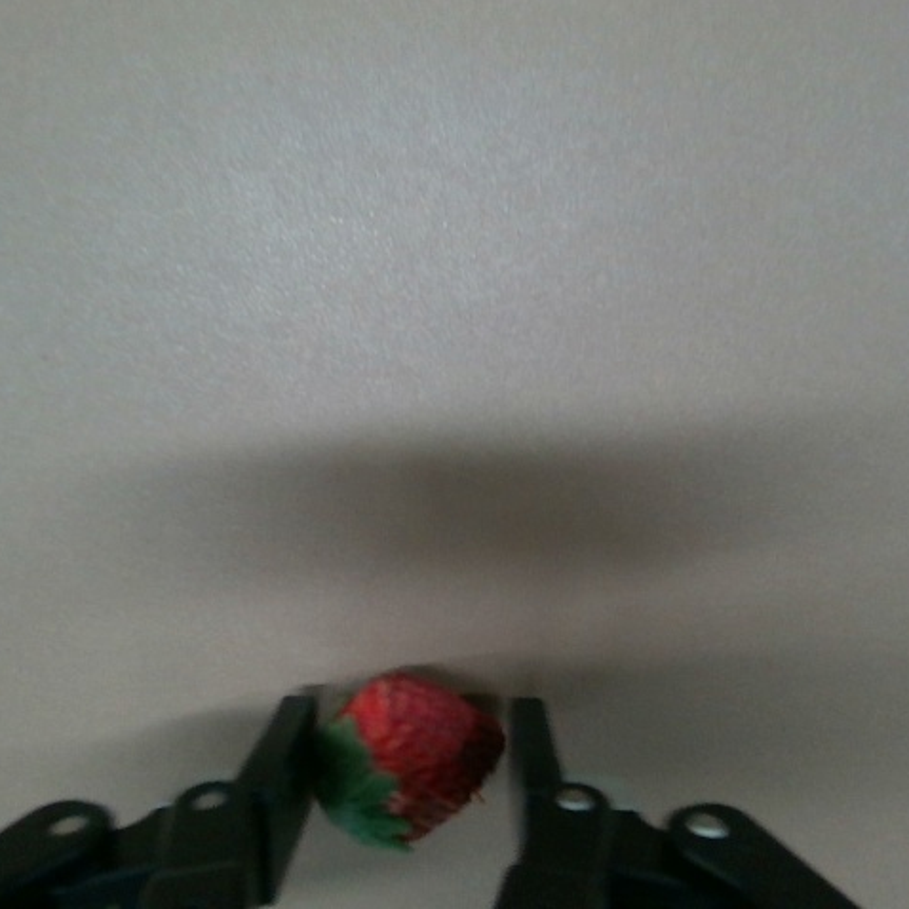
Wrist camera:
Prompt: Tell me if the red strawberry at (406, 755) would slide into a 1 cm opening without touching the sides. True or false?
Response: false

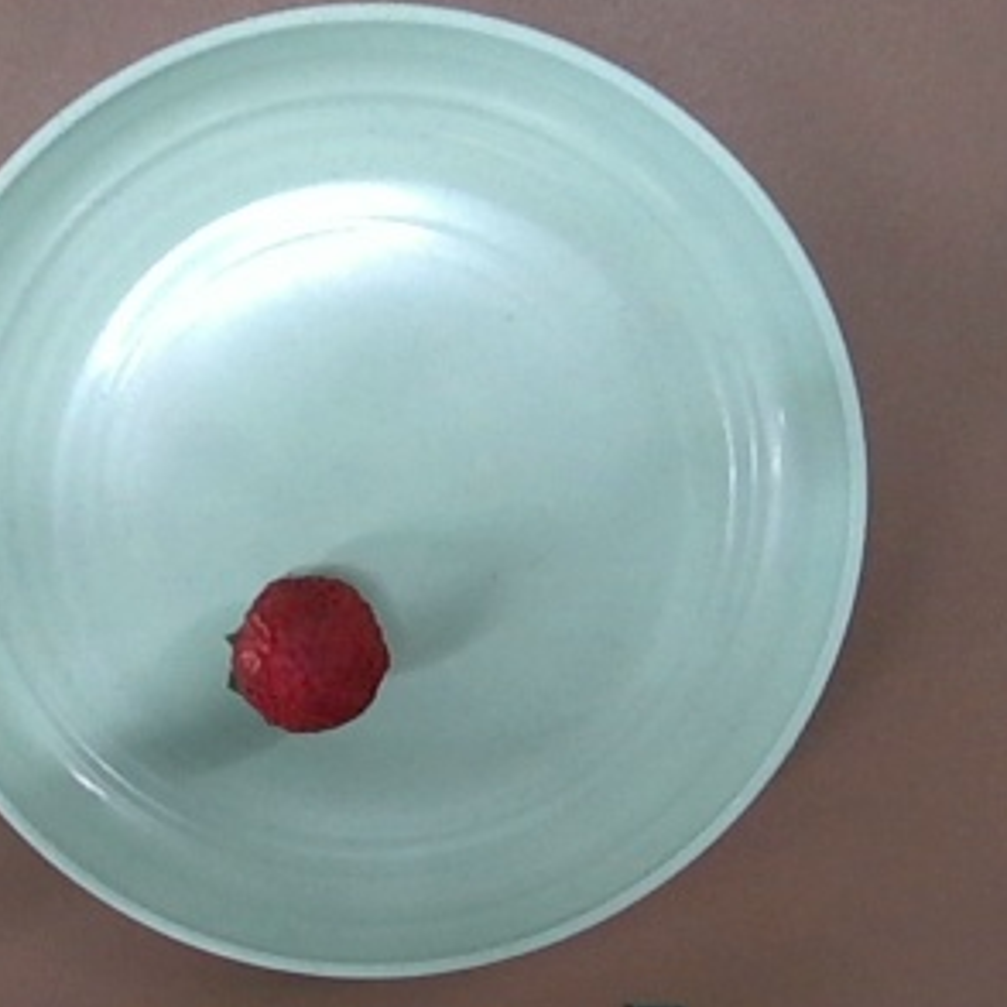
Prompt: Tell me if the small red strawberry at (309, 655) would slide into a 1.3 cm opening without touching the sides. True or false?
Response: false

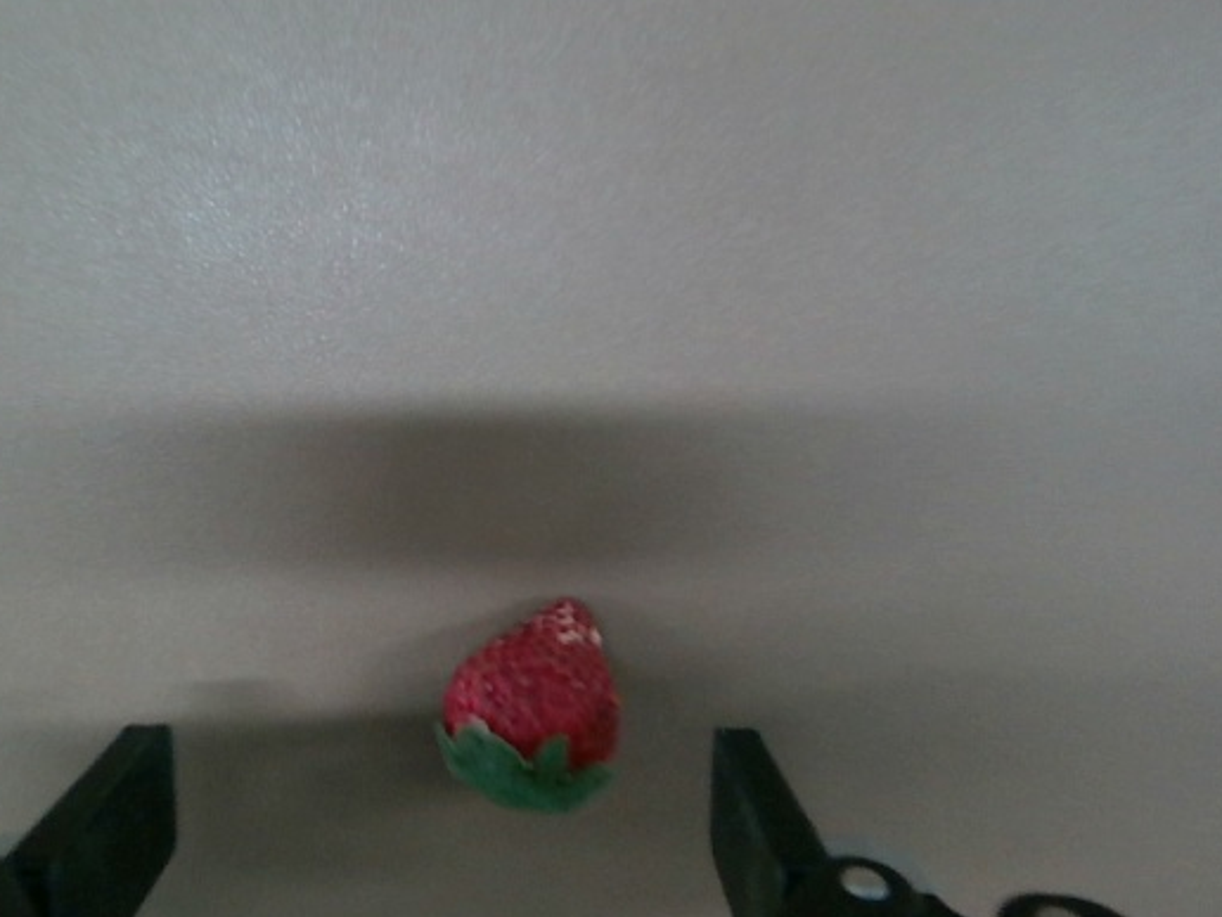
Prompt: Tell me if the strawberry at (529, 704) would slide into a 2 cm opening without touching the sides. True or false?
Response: false

